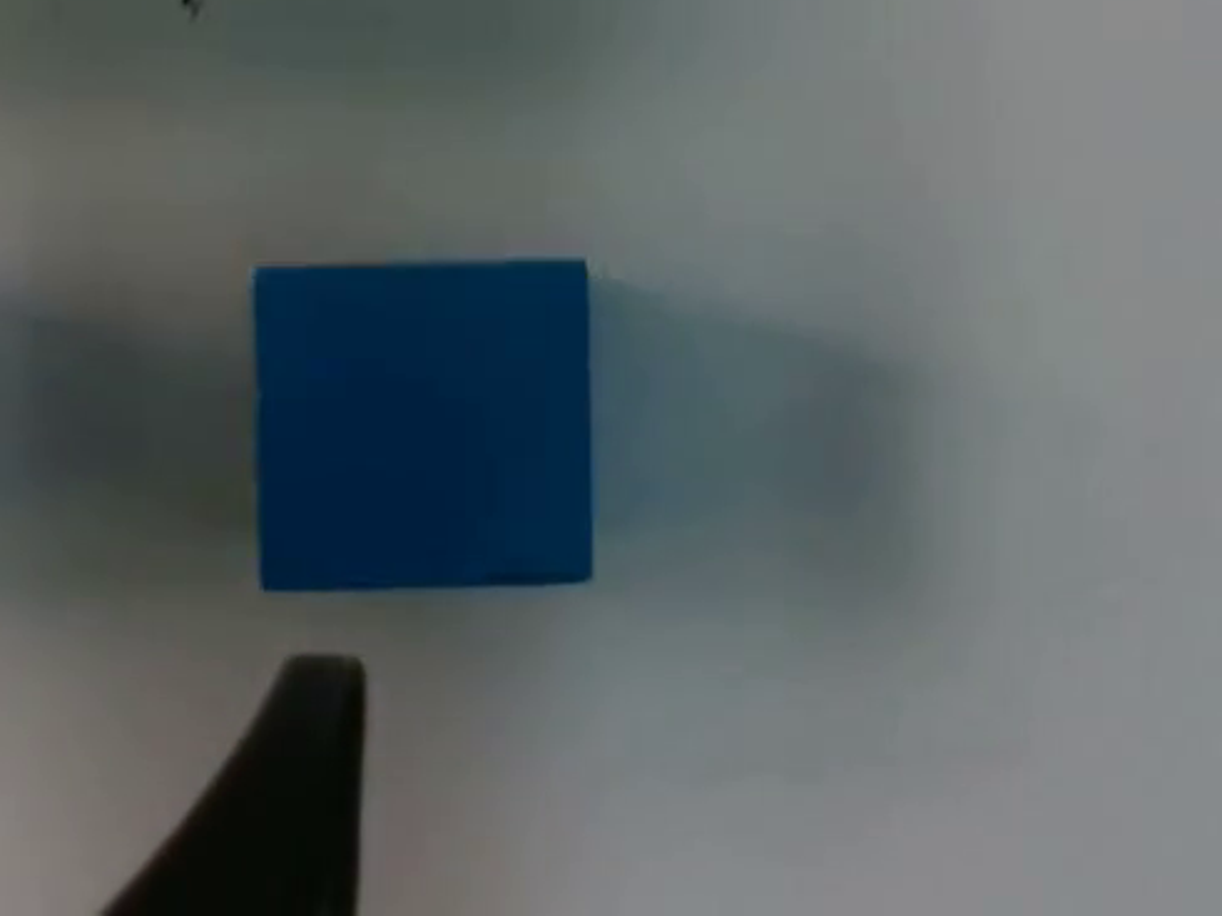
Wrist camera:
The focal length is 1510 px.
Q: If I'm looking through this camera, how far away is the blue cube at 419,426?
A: Approx. 22.4 centimetres
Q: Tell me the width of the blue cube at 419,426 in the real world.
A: Approx. 4.9 centimetres
